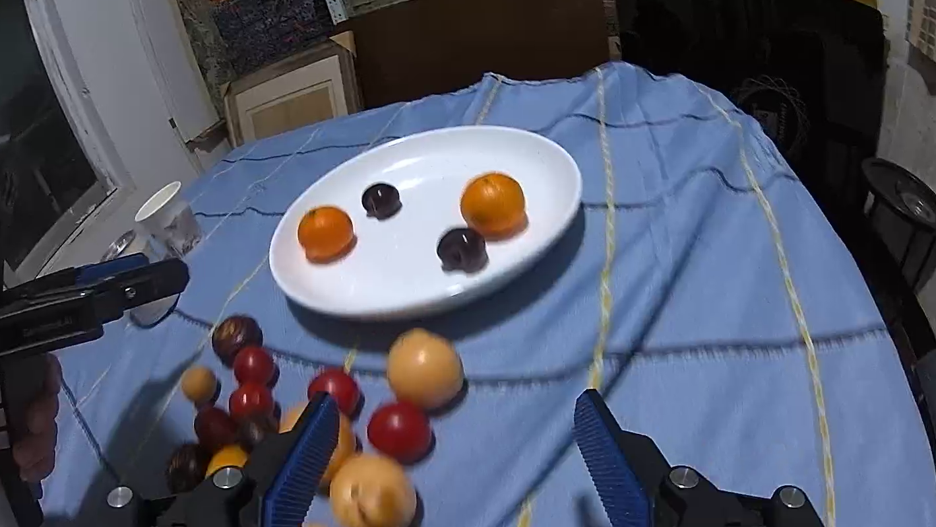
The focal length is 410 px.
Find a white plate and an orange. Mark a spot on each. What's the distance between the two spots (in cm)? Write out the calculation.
White plate: pixel (391, 275), depth ≈ 30.1 cm
Orange: pixel (494, 200), depth ≈ 27.9 cm
Offset across the image ≈ 9.1 cm
Depth offset = 30.1 - 27.9 = 2.2 cm
Total distance = √(offset across the image² + depth offset²) = √(9.1² + 2.2²) = 9.4 cm
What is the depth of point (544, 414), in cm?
18.8
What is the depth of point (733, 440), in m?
0.158
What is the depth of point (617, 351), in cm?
19.4
